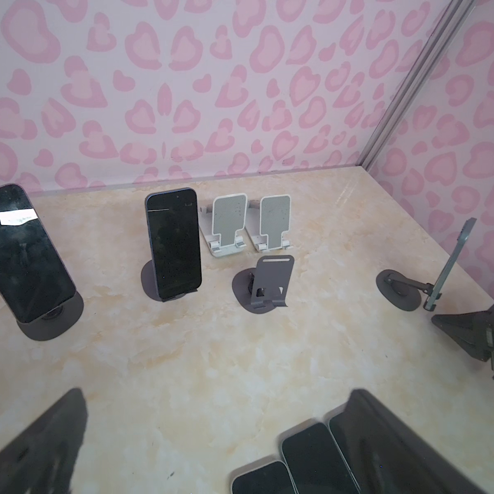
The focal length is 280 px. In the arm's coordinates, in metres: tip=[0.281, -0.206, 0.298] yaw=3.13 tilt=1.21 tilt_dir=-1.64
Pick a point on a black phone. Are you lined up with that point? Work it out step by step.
Black phone: at (268, 479)
Spot straight below the gripper: (168, 484)
Offset right in the picture ≈ 0.114 m
Offset up in the picture ≈ 0.004 m
Picture right, in the arm's axes = (cos(yaw), sin(yaw)) = (cos(3.13), sin(3.13)) = (-1.000, 0.012)
Picture up, in the arm's axes = (-sin(yaw), cos(yaw)) = (-0.012, -1.000)
Move = offset right × picture right + offset up × picture up = 0.114 × (-1.000, 0.012) + 0.004 × (-0.012, -1.000) = (-0.114, -0.003) m
New position = tip + move = (0.281, -0.206) + (-0.114, -0.003) = (0.167, -0.209) m
Length of the move = √((-0.114)² + (-0.003)²) = 0.114 m
Lined up (within 0.02 m)? 0.114 ≥ 0.02, so no
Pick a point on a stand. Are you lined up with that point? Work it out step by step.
Stand: at (259, 285)
Spot straight below the gripper: (168, 484)
Offset right in the picture ≈ 0.111 m
Offset up in the picture ≈ 0.215 m
Picture right, in the arm's axes = (cos(yaw), sin(yaw)) = (cos(3.13), sin(3.13)) = (-1.000, 0.012)
Picture up, in the arm's axes = (-sin(yaw), cos(yaw)) = (-0.012, -1.000)
Move = offset right × picture right + offset up × picture up = 0.111 × (-1.000, 0.012) + 0.215 × (-0.012, -1.000) = (-0.114, -0.214) m
New position = tip + move = (0.281, -0.206) + (-0.114, -0.214) = (0.167, -0.420) m
Length of the move = √((-0.114)² + (-0.214)²) = 0.242 m
Lined up (within 0.02 m)? 0.242 ≥ 0.02, so no
